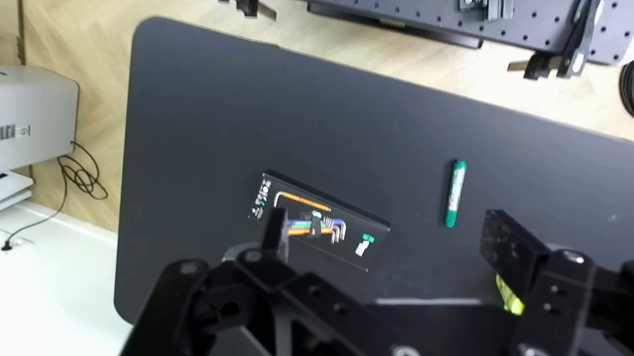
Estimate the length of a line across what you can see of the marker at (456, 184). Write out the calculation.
True span ≈ 11.9 cm
Opposite edges: (451, 227), (460, 160)
Span in the image = √((460 - 451)² + (227 - 160)²) = 68 px
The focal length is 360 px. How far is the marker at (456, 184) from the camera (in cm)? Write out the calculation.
Depth = focal length · true span / span in the image = 360 · 11.9 / 68 = 63.0 cm
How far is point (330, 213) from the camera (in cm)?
64.3
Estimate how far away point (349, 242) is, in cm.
65.3
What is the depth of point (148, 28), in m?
0.630
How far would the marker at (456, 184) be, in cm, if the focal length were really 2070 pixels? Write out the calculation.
Depth = focal length · true span / span in the image = 2070 · 11.9 / 68 = 362.2 cm
